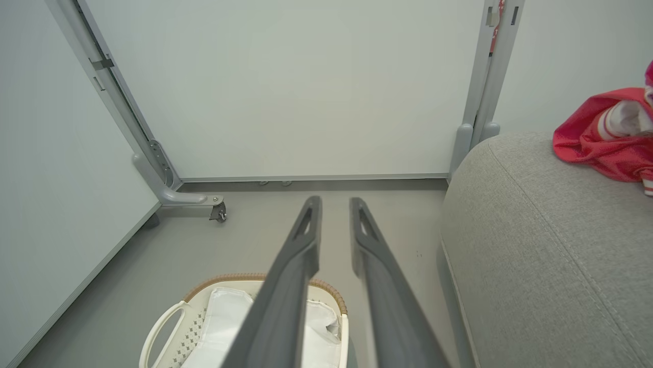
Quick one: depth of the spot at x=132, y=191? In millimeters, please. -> The depth is 703 mm.
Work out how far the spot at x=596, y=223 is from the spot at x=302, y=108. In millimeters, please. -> ~620 mm
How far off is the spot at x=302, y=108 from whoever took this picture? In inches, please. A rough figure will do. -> I'd say 27 in.
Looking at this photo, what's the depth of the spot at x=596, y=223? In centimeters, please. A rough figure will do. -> Looks like 23 cm.
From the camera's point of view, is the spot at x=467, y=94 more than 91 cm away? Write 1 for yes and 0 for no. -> 0
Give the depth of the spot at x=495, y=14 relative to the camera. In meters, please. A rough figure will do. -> Maybe 0.52 m.
